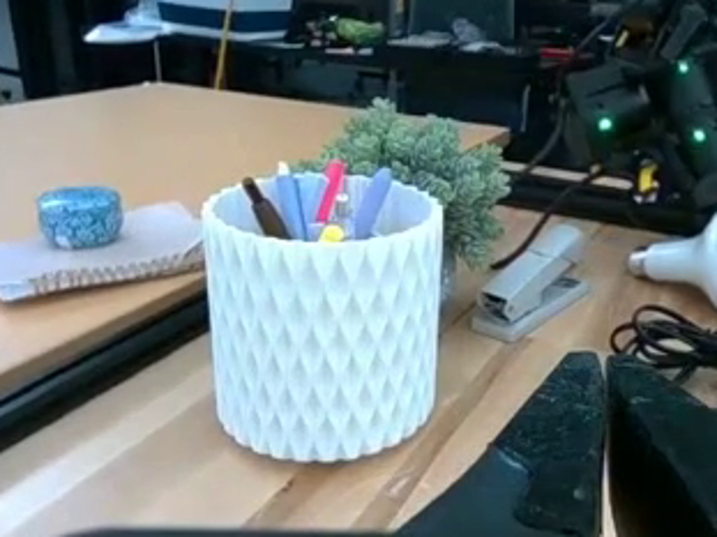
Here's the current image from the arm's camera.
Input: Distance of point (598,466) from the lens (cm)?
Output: 7.1 cm
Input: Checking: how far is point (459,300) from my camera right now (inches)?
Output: 22.1 in
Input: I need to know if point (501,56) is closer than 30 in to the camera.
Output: no
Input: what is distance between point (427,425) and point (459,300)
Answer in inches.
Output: 6.4 in
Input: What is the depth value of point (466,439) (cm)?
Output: 40.3 cm
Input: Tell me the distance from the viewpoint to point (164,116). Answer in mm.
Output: 1188 mm
